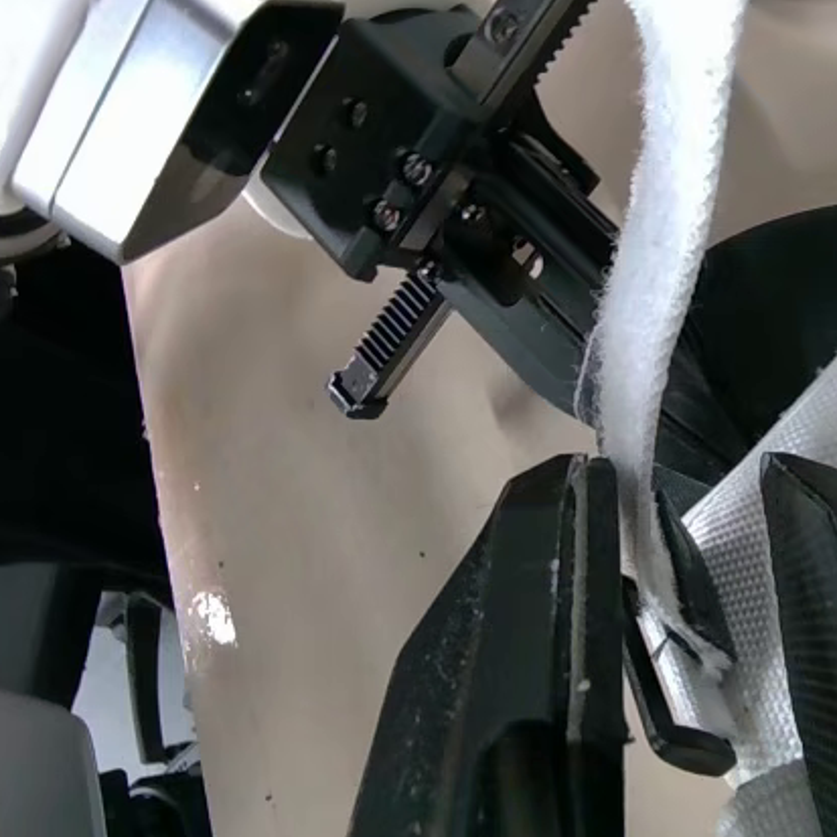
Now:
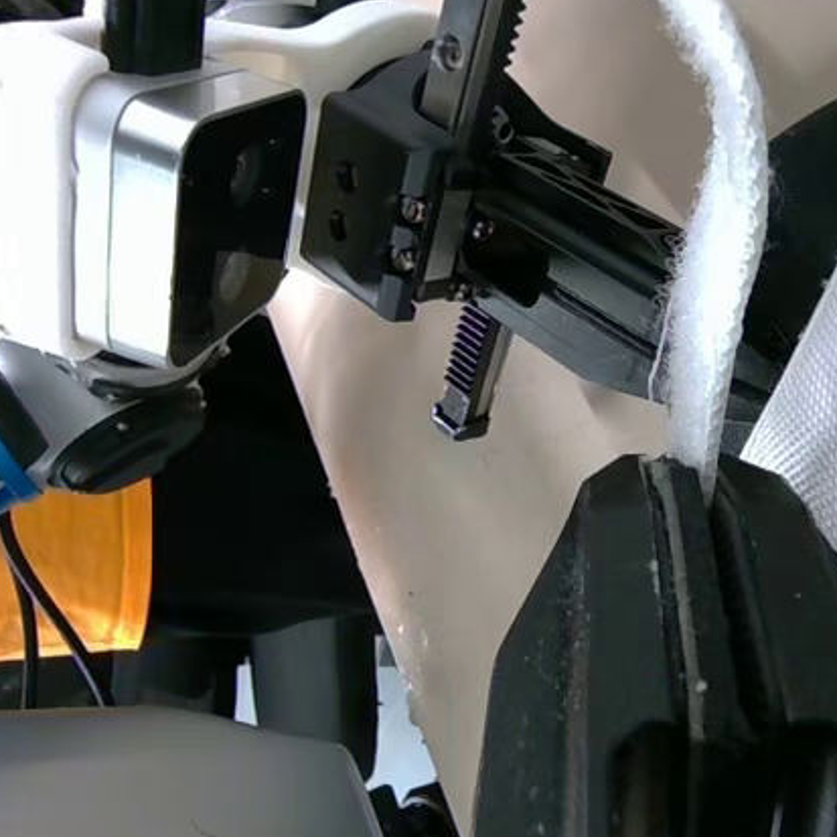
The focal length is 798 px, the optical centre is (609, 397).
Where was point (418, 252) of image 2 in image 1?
[407, 215]
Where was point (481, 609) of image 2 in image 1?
[308, 596]
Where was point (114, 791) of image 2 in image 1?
out of view
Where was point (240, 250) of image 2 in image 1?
[226, 152]
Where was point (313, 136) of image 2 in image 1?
[325, 58]
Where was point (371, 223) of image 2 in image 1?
[366, 170]
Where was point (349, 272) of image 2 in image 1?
[321, 214]
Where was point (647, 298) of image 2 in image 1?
hidden
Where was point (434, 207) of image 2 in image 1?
[441, 175]
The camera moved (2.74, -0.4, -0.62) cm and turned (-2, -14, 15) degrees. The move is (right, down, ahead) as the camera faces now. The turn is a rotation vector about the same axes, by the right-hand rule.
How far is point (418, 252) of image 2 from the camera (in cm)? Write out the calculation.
Match in image 1: (407, 215)
Lens distortion: small
Without the rotation = (407, 215) rotated by (2, 14, -15) degrees = (561, 225)
Disparity in x = 561 − 418 = 143 px
Pixels from centre = 561 − 609 = -48 px
Depth = (focal length × move right − pixels from centre × move ahead) / disparity = (798 × 2.74 − (-48) × (-0.62)) / 143 = (2186.52 − 29.76) / 143 = 2156.76 / 143 = 15.1 cm
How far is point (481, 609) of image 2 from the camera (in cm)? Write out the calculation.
Match in image 1: (308, 596)
Lens distortion: small
Without the rotation = (308, 596) rotated by (2, 14, -15) degrees = (569, 600)
Disparity in x = 569 − 481 = 88 px
Pixels from centre = 569 − 609 = -40 px
Depth = (focal length × move right − pixels from centre × move ahead) / disparity = (798 × 2.74 − (-40) × (-0.62)) / 88 = (2186.52 − 24.8) / 88 = 2161.72 / 88 = 24.6 cm
